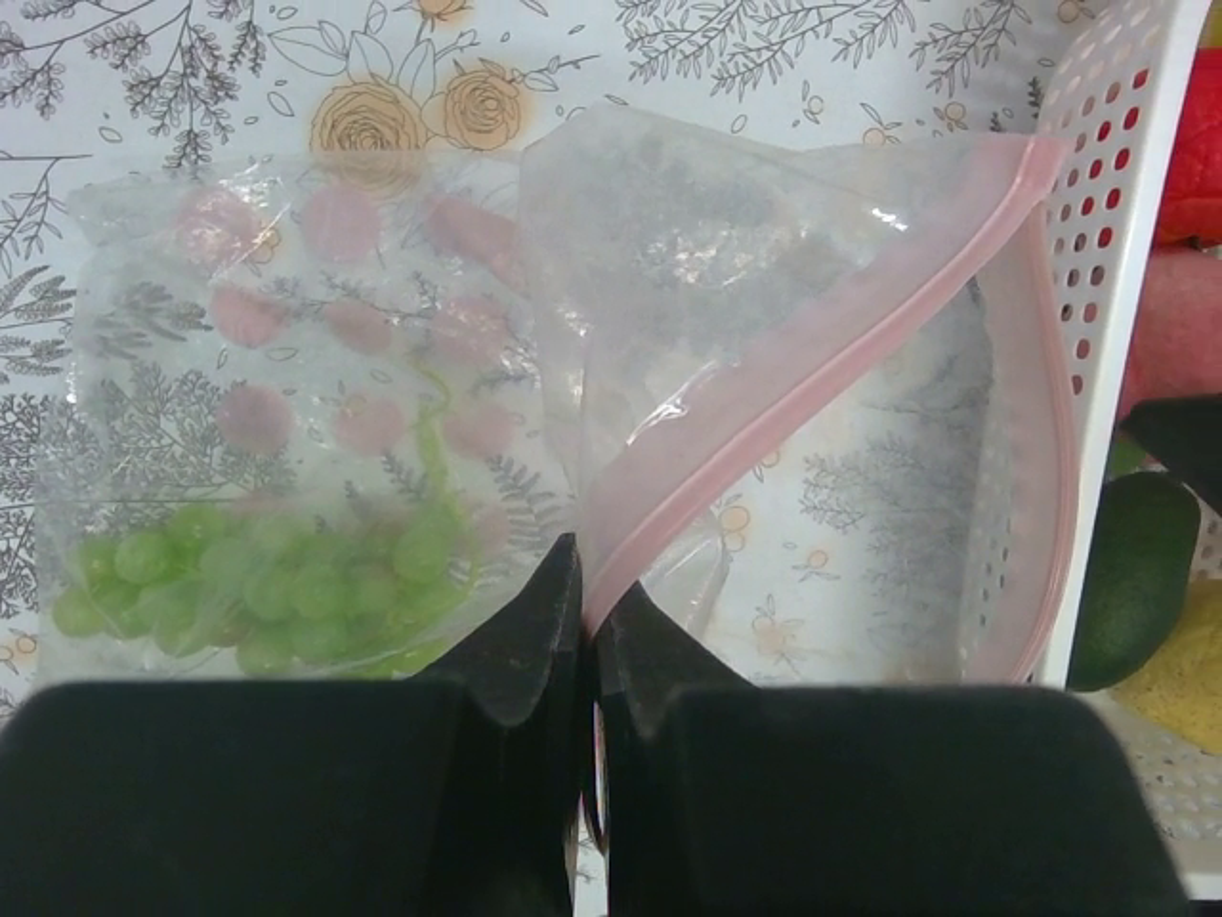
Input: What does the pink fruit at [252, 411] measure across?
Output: approx. 2.8cm
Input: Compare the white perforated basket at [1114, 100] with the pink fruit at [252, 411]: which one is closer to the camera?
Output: the white perforated basket
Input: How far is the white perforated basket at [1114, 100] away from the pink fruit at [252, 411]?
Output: approx. 30.5cm
